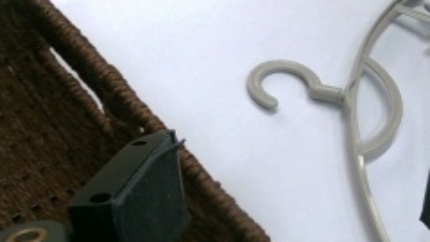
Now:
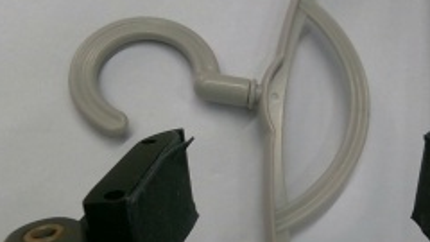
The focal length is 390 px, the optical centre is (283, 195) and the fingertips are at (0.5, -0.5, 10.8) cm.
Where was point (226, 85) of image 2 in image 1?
[327, 89]
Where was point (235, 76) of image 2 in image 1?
[331, 85]
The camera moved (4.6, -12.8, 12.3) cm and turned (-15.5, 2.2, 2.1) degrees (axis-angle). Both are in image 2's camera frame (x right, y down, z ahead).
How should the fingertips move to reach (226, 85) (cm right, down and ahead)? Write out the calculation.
Match in image 1: (327, 89)
Lens distortion: small
Without the rotation = (327, 89) rotated by (15.5, -2.2, -2.1) degrees = (310, -37)
Shift in y = -37 - 85 = -122 px
Pixels from centre = -37 - 195 = -232 px
Depth = (focal length × move down - pixels from centre × move ahead) / shift = (390 × (-12.8) - (-232) × 12.3) / (-122) = (-4992 - (-2853.6)) / (-122) = -2138.4 / (-122) = 17.5 cm
Right of the camera = (x - centre x) × depth / focal length = (226 - 283) × 17.5 / 390 = -2.6 cm
Down from the camera = (y - centre y) × depth / focal length = (85 - 195) × 17.5 / 390 = -4.9 cm
Offset = (right, down, depth) - fingertips = (-2.6, -4.9, 17.5) - (0.5, -0.5, 10.8) = (-3.1, -4.4, 6.7) cm
Would closing now pinch that exact spot? no
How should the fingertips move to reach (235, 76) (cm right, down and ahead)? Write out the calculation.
Match in image 1: (331, 85)
Lens distortion: small
Without the rotation = (331, 85) rotated by (15.5, -2.2, -2.1) degrees = (314, -43)
Shift in y = -43 - 76 = -119 px
Pixels from centre = -43 - 195 = -238 px
Depth = (focal length × move down - pixels from centre × move ahead) / shift = (390 × (-12.8) - (-238) × 12.3) / (-119) = (-4992 - (-2927.4)) / (-119) = -2064.6 / (-119) = 17.3 cm
Right of the camera = (x - centre x) × depth / focal length = (235 - 283) × 17.3 / 390 = -2.1 cm
Down from the camera = (y - centre y) × depth / focal length = (76 - 195) × 17.3 / 390 = -5.3 cm
Offset = (right, down, depth) - fingertips = (-2.1, -5.3, 17.3) - (0.5, -0.5, 10.8) = (-2.6, -4.8, 6.5) cm
Would closing now pinch that exact spot? no
